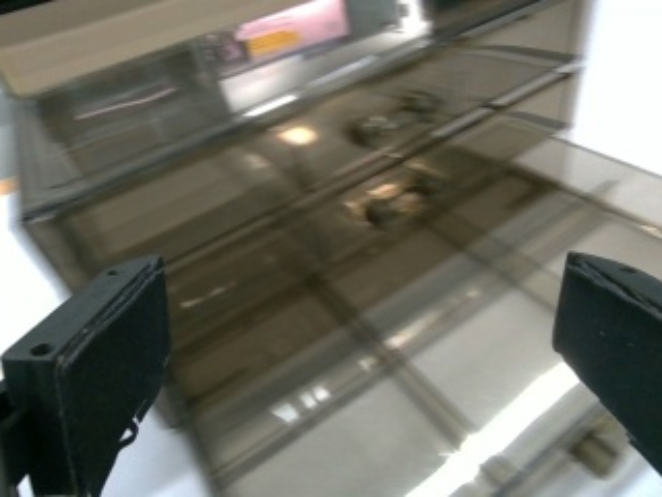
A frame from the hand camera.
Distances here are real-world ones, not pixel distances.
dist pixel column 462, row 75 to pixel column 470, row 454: 136 mm.
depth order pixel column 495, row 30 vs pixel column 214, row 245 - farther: Pixel column 495, row 30.
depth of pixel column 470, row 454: 151 mm.
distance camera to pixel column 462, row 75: 172 mm.
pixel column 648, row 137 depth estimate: 281 mm.
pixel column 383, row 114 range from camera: 159 mm.
